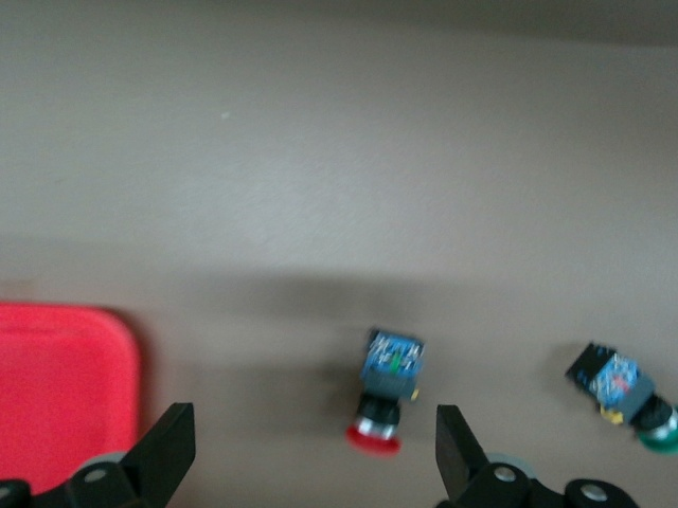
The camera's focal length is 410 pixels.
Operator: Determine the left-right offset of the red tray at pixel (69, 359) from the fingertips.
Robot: That's 17.7 cm left.
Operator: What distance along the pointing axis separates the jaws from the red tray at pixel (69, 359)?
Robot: Still 11.4 cm.
